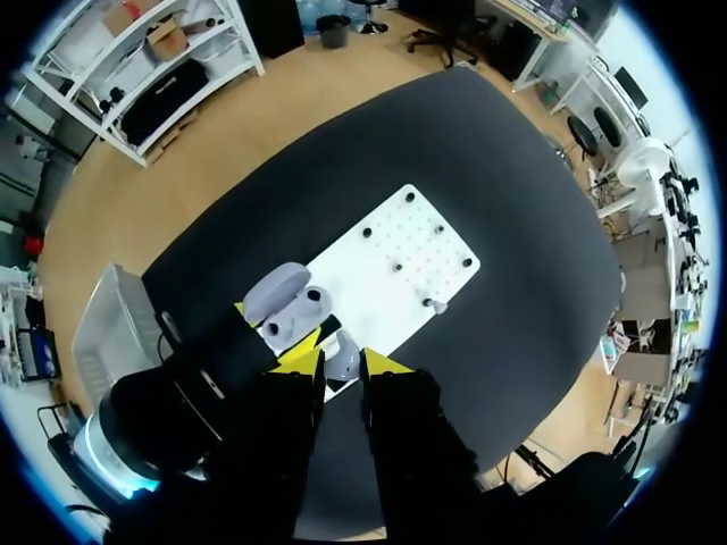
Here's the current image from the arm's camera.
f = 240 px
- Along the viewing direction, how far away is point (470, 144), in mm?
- 344 mm
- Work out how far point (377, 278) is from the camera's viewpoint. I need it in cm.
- 31.0 cm
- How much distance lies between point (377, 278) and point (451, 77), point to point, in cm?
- 47.0 cm
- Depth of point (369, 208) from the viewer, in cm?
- 33.1 cm
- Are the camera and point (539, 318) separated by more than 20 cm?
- Yep
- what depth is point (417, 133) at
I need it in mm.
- 348 mm
